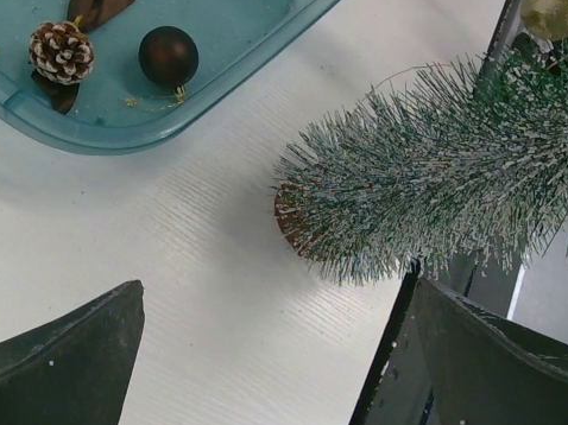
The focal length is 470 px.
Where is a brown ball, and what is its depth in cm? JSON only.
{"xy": [169, 55], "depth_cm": 35.9}
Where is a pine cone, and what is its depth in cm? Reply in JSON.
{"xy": [61, 51], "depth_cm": 32.9}
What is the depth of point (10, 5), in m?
0.357
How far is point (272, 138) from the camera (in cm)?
42.9
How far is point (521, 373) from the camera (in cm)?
8.4
